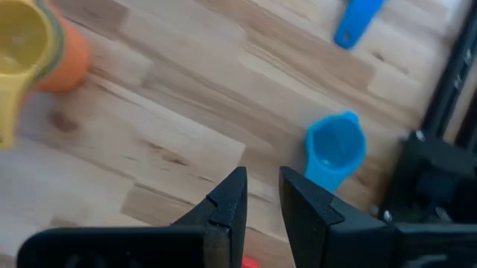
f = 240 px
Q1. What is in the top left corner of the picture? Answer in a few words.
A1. A yellow and orange cup

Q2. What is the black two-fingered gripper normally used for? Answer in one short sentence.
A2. It is used to grasp and hold objects.

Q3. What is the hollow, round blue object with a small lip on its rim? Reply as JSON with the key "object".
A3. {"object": "cup"}

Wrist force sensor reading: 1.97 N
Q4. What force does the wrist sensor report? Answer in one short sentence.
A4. The wrist sensor reports a force of 1.97 N.

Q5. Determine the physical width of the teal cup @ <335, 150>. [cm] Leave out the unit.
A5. 7.3

